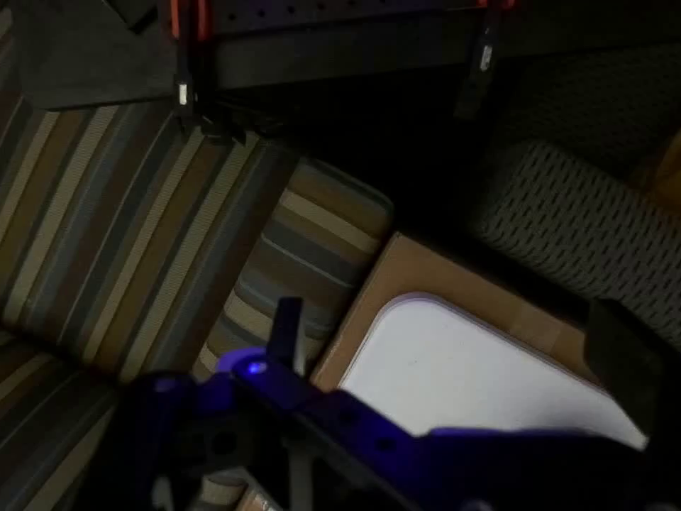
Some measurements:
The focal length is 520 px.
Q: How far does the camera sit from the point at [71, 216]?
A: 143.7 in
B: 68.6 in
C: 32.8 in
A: C: 32.8 in
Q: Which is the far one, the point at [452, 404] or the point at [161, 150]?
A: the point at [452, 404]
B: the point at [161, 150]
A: B: the point at [161, 150]
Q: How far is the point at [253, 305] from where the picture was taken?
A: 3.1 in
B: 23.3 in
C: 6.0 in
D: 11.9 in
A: B: 23.3 in
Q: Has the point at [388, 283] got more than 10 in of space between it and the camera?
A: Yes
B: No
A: A: Yes
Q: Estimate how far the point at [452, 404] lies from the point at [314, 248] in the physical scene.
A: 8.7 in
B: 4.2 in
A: A: 8.7 in
